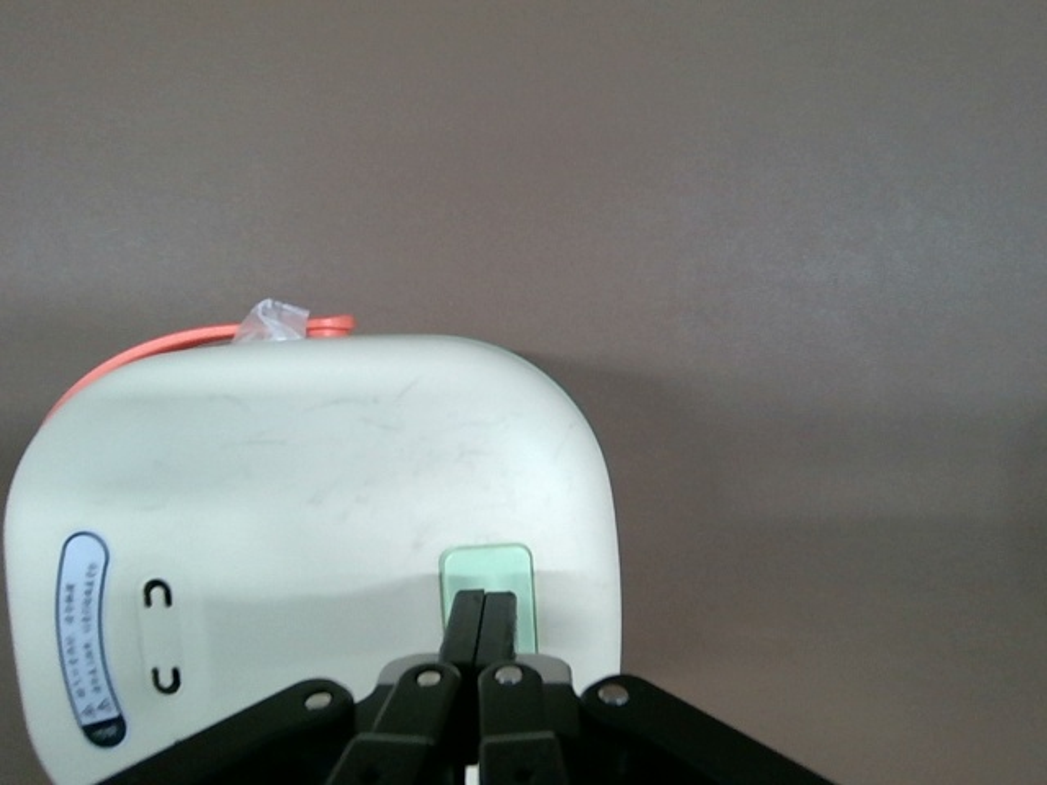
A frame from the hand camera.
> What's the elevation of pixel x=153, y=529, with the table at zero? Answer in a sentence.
Relative to the table, the height of pixel x=153, y=529 is 18.0 cm.
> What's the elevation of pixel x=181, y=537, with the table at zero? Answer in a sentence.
Measured up from the table, pixel x=181, y=537 is at 18.0 cm.
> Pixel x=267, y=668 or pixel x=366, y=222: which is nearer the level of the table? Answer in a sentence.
The one that's lower is pixel x=366, y=222.
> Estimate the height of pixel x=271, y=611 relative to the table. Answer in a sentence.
Relative to the table, the height of pixel x=271, y=611 is 18.1 cm.
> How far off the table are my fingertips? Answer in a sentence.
The tool tip's height over the table is 20.4 cm.
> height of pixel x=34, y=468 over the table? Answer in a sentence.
Relative to the table, the height of pixel x=34, y=468 is 17.7 cm.
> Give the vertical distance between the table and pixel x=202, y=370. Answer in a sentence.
Measured up from the table, pixel x=202, y=370 is at 17.4 cm.
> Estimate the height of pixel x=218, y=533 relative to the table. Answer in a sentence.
Measured up from the table, pixel x=218, y=533 is at 18.1 cm.
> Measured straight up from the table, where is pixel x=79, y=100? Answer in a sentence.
Relative to the table, the height of pixel x=79, y=100 is 0.0 cm.
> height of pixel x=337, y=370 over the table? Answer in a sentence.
Relative to the table, the height of pixel x=337, y=370 is 17.6 cm.
